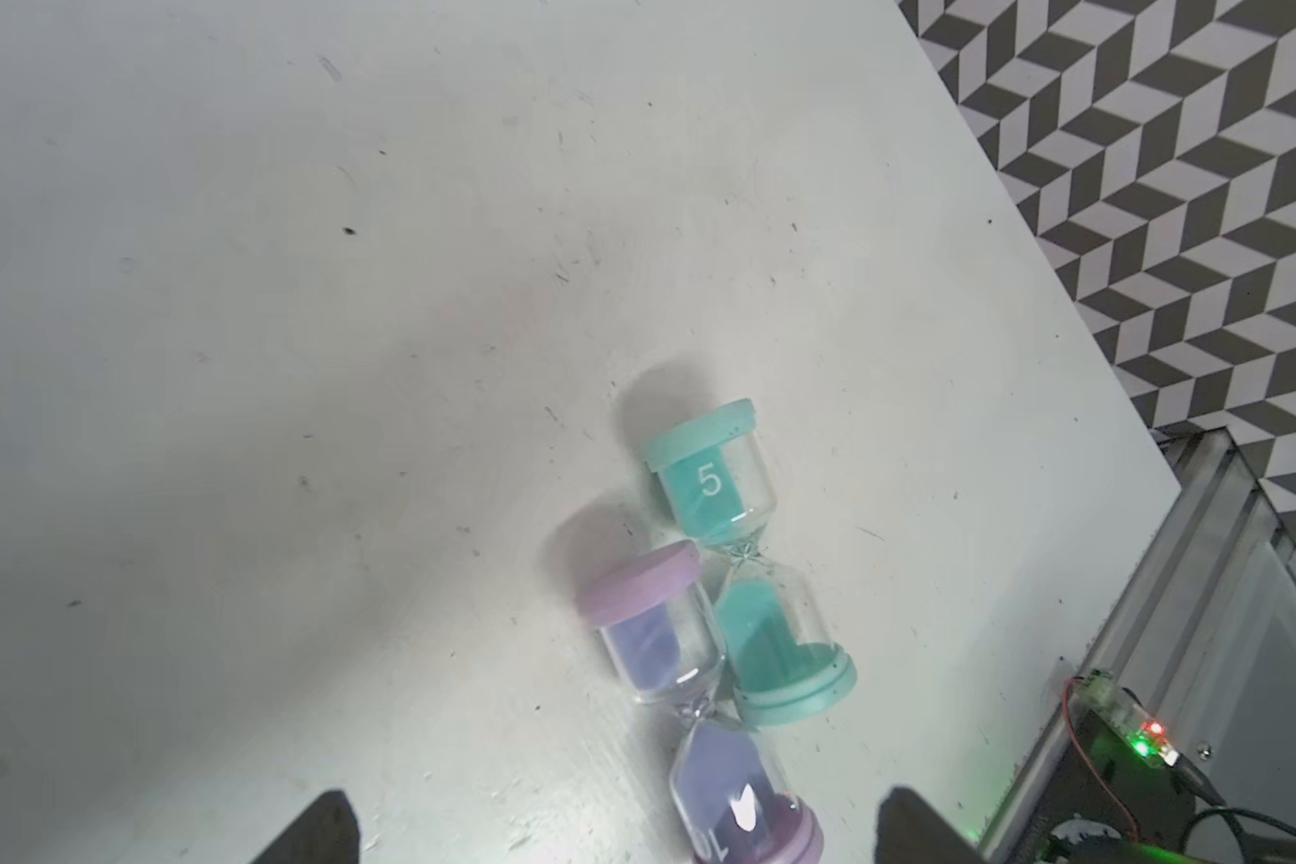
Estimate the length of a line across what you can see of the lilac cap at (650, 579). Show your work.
Real size ≈ 4.2 cm
Opposite edges: (581, 613), (699, 556)
Size in pixels = √((699 - 581)² + (613 - 556)²) = 131 px
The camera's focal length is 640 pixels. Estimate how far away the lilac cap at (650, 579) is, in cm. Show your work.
Depth = focal length × real size / size in pixels = 640 × 4.2 / 131 = 20.5 cm
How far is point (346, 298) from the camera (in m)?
0.222
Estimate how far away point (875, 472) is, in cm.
30.5
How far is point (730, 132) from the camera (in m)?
0.319
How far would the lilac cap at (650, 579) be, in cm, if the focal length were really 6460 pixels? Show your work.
Depth = focal length × real size / size in pixels = 6460 × 4.2 / 131 = 207.1 cm
